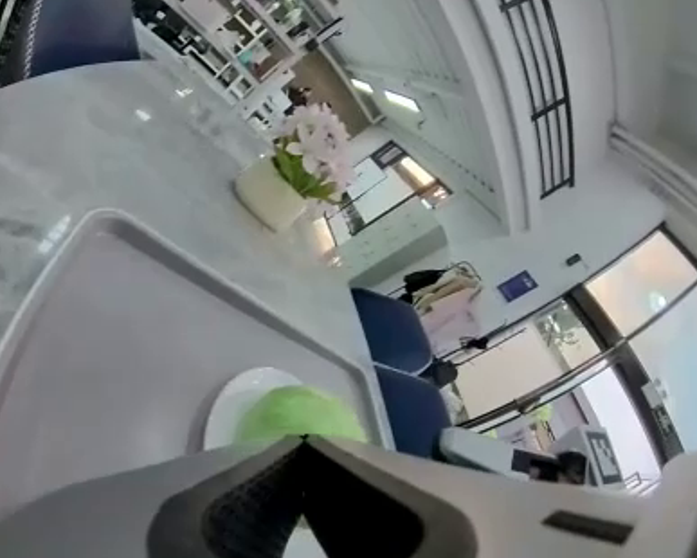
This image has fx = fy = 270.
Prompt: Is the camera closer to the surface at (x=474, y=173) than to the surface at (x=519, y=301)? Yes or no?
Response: No

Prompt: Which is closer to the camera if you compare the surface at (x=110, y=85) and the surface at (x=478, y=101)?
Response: surface at (x=110, y=85)

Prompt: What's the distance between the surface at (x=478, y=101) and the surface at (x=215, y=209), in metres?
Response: 3.25

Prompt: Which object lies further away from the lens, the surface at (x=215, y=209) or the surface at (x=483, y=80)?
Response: surface at (x=483, y=80)

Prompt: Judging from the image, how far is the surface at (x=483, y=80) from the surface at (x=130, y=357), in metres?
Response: 3.36

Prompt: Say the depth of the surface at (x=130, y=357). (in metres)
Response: 0.13

